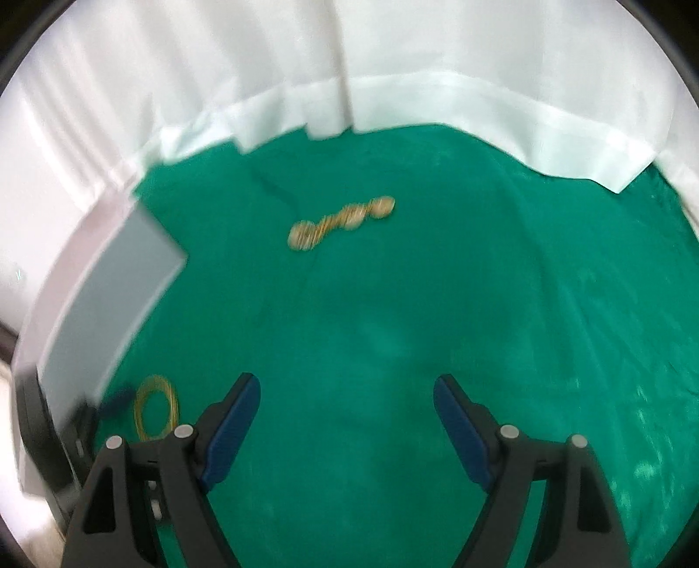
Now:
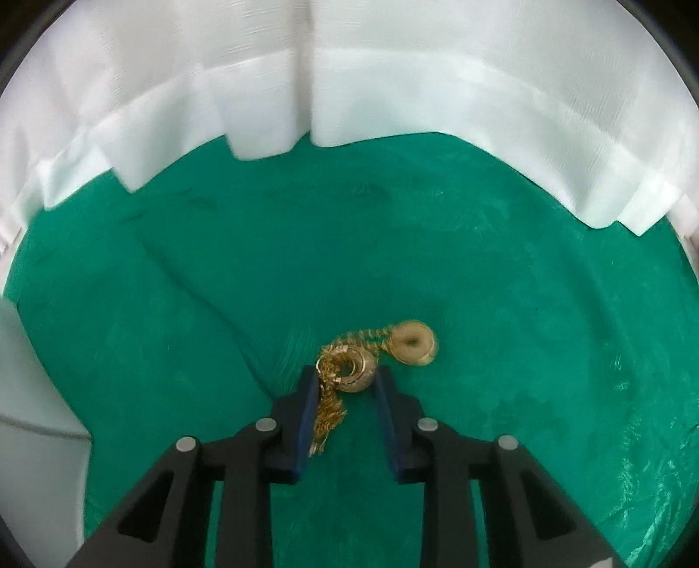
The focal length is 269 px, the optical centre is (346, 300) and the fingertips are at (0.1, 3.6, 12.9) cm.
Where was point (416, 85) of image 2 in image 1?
[411, 94]
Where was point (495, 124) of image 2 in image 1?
[470, 112]
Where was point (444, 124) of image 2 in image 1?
[435, 116]
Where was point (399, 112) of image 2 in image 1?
[404, 111]
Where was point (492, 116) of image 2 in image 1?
[467, 106]
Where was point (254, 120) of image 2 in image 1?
[320, 116]
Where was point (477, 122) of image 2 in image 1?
[456, 112]
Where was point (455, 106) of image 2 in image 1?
[439, 104]
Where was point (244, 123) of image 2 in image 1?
[315, 117]
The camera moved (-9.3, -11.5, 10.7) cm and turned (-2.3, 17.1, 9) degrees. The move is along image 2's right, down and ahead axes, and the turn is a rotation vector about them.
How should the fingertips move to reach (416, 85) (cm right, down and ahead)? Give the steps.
Same point in image 1: (411, 94)
Lens distortion: significant, but it mostly cancels in the depth
With the camera's turn undone = (411, 94) rotated by (2.3, -17.1, -9) degrees = (296, 77)
Parallax in x = 296 - 416 = -120 px
Pixels from centre = 296 - 346 = -50 px
Depth = (focal length * move right - pixels from centre * move ahead) / parallax = (269 * (-9.3) - (-50) * 10.7) / (-120) = (-2501.7 - (-535)) / (-120) = -1966.7 / (-120) = 16.4 cm
Right of the camera ≈ 5.8 cm
Down from the camera ≈ -17.7 cm
From the fingertips = (right, down, depth) - fingertips = (5.8, -17.7, 16.4) - (0.1, 3.6, 12.9) = (5.7, -21.3, 3.5) cm
Is that point where the fingertips would close? no
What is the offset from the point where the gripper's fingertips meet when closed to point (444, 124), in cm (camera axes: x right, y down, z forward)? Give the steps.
Same point in image 1: (435, 116)
Lens distortion: significant, but it mostly cancels in the depth
With the camera's turn undone = (435, 116) rotated by (2.3, -17.1, -9) degrees = (323, 101)
Parallax in x = 323 - 444 = -121 px
Pixels from centre = 323 - 346 = -23 px
Depth = (focal length * move right - pixels from centre * move ahead) / parallax = (269 * (-9.3) - (-23) * 10.7) / (-121) = (-2501.7 - (-246.1)) / (-121) = -2255.6 / (-121) = 18.6 cm
Right of the camera ≈ 8.6 cm
Down from the camera ≈ -15.3 cm
From the fingertips = (right, down, depth) - fingertips = (8.6, -15.3, 18.6) - (0.1, 3.6, 12.9) = (8.5, -18.9, 5.7) cm
Is that point where the fingertips would close? no
